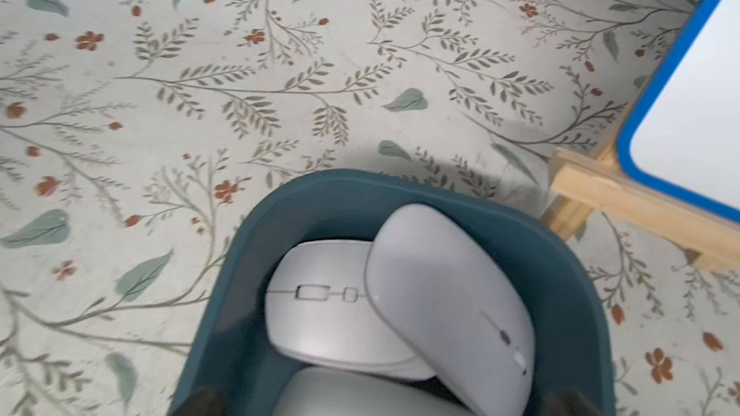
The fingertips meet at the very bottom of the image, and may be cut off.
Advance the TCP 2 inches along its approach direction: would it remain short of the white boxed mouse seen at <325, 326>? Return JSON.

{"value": true}

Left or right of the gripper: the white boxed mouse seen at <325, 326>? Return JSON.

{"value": "left"}

